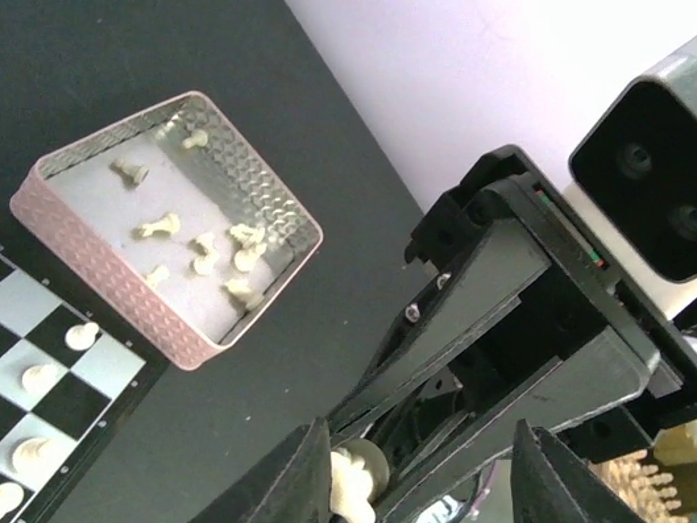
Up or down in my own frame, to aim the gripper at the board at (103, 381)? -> It's down.
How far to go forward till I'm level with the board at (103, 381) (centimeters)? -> It's 19.2 centimeters.
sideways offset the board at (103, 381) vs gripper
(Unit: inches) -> Around 8.2 inches left.
